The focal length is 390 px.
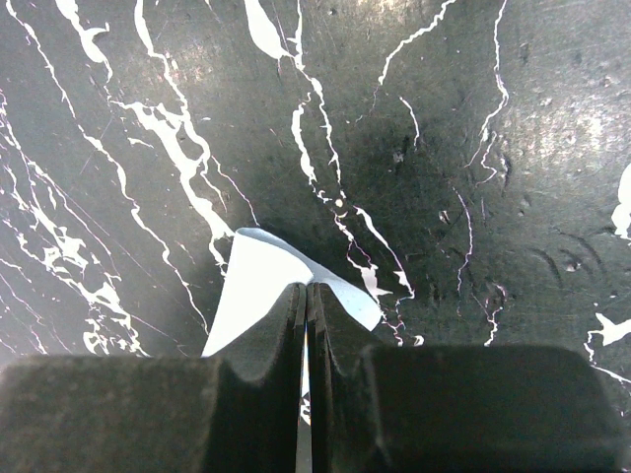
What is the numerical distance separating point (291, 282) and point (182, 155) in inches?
2.62

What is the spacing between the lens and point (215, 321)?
0.185 m

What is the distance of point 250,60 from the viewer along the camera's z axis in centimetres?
12.7

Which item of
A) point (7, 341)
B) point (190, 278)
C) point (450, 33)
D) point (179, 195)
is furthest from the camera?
point (7, 341)

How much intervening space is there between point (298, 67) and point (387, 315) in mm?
102

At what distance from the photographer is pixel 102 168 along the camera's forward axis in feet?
0.560

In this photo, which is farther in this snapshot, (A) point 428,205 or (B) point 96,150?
(B) point 96,150

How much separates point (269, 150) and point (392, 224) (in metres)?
0.052

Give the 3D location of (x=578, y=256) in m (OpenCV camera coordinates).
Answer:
(0.086, 0.005, 0.126)

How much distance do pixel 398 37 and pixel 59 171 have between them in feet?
0.531

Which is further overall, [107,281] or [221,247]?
[107,281]

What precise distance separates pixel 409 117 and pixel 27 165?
18.0 cm

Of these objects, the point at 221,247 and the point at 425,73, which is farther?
the point at 221,247

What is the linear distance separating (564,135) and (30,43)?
19.3cm

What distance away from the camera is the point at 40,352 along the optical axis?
0.280m

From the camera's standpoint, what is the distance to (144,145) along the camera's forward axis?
15.7 centimetres

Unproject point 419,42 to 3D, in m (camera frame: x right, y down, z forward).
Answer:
(0.029, -0.056, 0.110)

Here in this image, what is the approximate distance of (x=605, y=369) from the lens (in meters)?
0.144

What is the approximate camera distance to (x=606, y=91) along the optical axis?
0.102 meters

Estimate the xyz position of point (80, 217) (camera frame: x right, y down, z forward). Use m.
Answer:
(-0.117, -0.011, 0.191)

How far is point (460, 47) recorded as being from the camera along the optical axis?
4.22 inches

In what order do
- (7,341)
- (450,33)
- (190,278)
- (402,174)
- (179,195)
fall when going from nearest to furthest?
1. (450,33)
2. (402,174)
3. (179,195)
4. (190,278)
5. (7,341)

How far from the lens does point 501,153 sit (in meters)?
0.118
